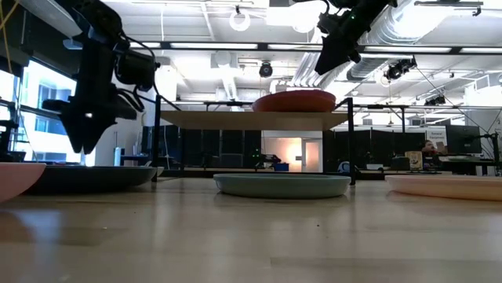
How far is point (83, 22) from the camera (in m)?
0.482
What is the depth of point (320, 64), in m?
0.618
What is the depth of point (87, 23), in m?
0.476
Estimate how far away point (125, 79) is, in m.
0.521
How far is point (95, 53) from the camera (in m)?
0.476
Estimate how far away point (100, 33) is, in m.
0.481
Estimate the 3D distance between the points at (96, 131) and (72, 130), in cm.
4.3
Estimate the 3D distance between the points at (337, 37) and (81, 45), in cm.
50.6
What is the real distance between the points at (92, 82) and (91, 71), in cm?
1.9
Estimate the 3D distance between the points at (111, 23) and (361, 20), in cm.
51.5
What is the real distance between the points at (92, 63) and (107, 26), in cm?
7.6
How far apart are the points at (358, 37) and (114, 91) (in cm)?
54.2
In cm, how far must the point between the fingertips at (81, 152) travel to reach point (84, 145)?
2.3
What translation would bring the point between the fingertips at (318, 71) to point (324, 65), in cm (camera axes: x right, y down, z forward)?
0.8, -0.8, -2.7
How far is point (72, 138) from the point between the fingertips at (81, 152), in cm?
3.1
